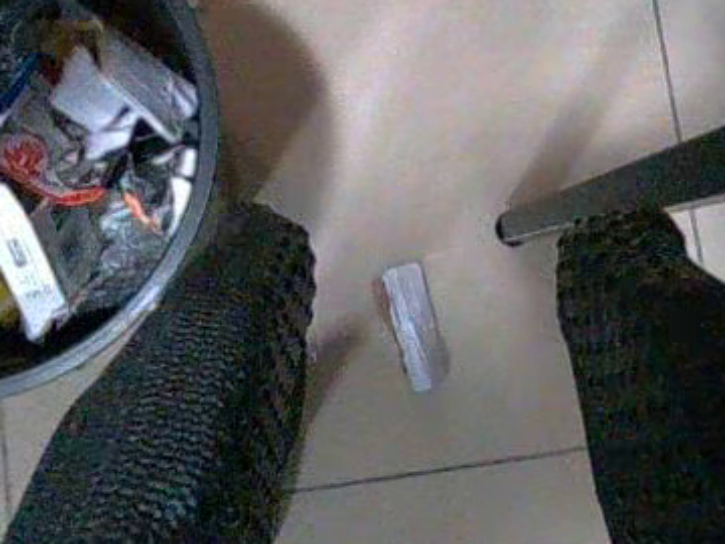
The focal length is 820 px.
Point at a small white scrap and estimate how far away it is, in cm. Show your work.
Position in the image: (425, 357)
Endpoints: (397, 266), (434, 387)
Apparent size = √((434 − 397)² + (387 − 266)²) = 127 px
Actual size ≈ 9.5 cm
Depth = focal length × actual size ÷ apparent size = 820 × 9.5 ÷ 127 = 61.3 cm
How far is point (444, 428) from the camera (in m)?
0.60
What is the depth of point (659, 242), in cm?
9.2
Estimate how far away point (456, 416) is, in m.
0.60
